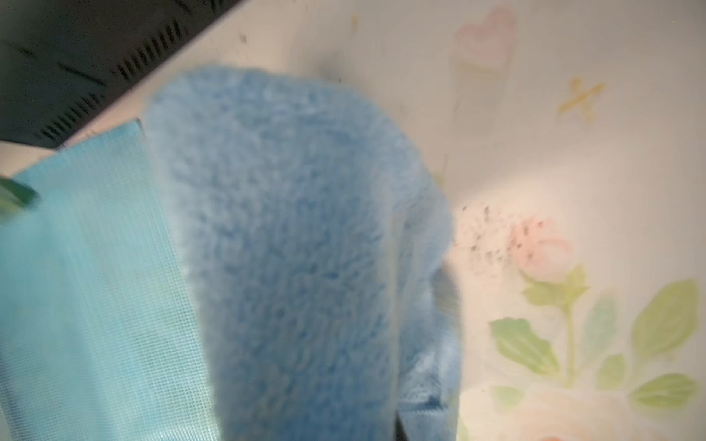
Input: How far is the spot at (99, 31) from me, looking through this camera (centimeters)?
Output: I'd say 15.7 centimeters.
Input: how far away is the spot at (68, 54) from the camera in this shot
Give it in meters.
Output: 0.163 meters.
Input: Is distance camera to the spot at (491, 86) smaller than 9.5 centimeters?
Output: no
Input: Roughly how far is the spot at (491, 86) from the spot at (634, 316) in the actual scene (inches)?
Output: Straight line: 6.6 inches.
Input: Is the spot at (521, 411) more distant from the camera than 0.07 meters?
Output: yes
